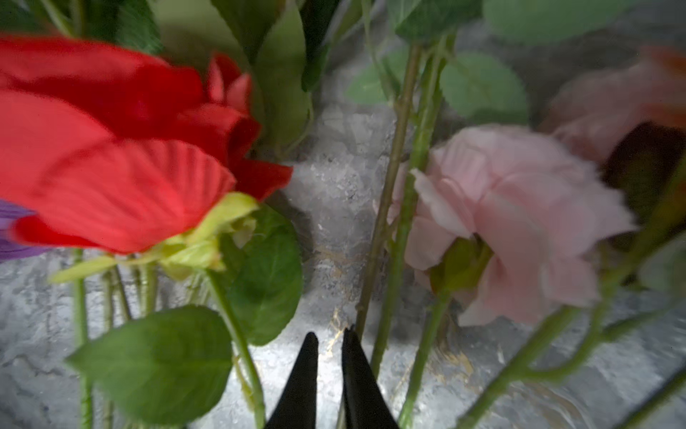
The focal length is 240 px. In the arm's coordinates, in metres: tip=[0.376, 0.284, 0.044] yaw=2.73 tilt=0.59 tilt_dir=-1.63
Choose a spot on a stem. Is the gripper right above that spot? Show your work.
Stem: pixel (215, 289)
Where the gripper would land: (341, 315)
Offset right in the picture ≈ -0.039 m
Offset up in the picture ≈ 0.021 m
Picture right, in the arm's axes = (cos(yaw), sin(yaw)) = (cos(2.73), sin(2.73)) = (-0.916, 0.400)
Picture up, in the arm's axes = (-sin(yaw), cos(yaw)) = (-0.400, -0.916)
Move = offset right × picture right + offset up × picture up = -0.039 × (-0.916, 0.400) + 0.021 × (-0.400, -0.916) = (0.027, -0.035) m
Target = tip + move = (0.376, 0.284) + (0.027, -0.035) = (0.403, 0.249) m
Distance to move = √(0.027² + (-0.035)²) = 0.044 m
Lined up (within 0.02 m)? 0.044 ≥ 0.02, so no
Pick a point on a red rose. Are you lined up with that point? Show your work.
Red rose: pixel (125, 148)
Where the gripper would land: (341, 315)
Offset right in the picture ≈ -0.034 m
Offset up in the picture ≈ 0.060 m
Picture right, in the arm's axes = (cos(yaw), sin(yaw)) = (cos(2.73), sin(2.73)) = (-0.916, 0.400)
Picture up, in the arm's axes = (-sin(yaw), cos(yaw)) = (-0.400, -0.916)
Move = offset right × picture right + offset up × picture up = -0.034 × (-0.916, 0.400) + 0.060 × (-0.400, -0.916) = (0.007, -0.069) m
Target = tip + move = (0.376, 0.284) + (0.007, -0.069) = (0.383, 0.215) m
Distance to move = √(0.007² + (-0.069)²) = 0.069 m
Lined up (within 0.02 m)? 0.069 ≥ 0.02, so no
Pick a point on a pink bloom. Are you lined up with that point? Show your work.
Pink bloom: pixel (503, 186)
Where the gripper would land: (341, 315)
Offset right in the picture ≈ 0.057 m
Offset up in the picture ≈ 0.053 m
Picture right, in the arm's axes = (cos(yaw), sin(yaw)) = (cos(2.73), sin(2.73)) = (-0.916, 0.400)
Picture up, in the arm's axes = (-sin(yaw), cos(yaw)) = (-0.400, -0.916)
Move = offset right × picture right + offset up × picture up = 0.057 × (-0.916, 0.400) + 0.053 × (-0.400, -0.916) = (-0.073, -0.026) m
Target = tip + move = (0.376, 0.284) + (-0.073, -0.026) = (0.303, 0.258) m
Distance to move = √((-0.073)² + (-0.026)²) = 0.077 m
Lined up (within 0.02 m)? 0.077 ≥ 0.02, so no
